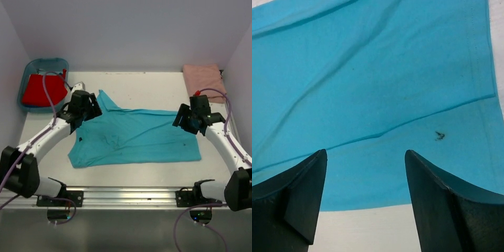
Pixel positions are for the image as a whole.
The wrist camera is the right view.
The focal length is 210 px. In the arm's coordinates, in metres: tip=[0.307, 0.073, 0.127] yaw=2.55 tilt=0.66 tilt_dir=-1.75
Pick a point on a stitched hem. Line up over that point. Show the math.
Stitched hem: pixel (497, 131)
Going straight down, the gripper lands at: (394, 118)
Gap right in the picture ≈ 0.113 m
Gap up in the picture ≈ -0.006 m
Picture right, in the arm's axes = (cos(yaw), sin(yaw)) = (cos(2.55), sin(2.55)) = (-0.830, 0.558)
Picture up, in the arm's axes = (-sin(yaw), cos(yaw)) = (-0.558, -0.830)
Move = gap right × picture right + gap up × picture up = 0.113 × (-0.830, 0.558) + (-0.006) × (-0.558, -0.830) = (-0.090, 0.068) m
Goal = tip + move = (0.307, 0.073) + (-0.090, 0.068) = (0.217, 0.141) m
Distance to move = √((-0.090)² + 0.068²) = 0.113 m
Lined up before moving (within 0.02 m)? 0.113 ≥ 0.02, so no
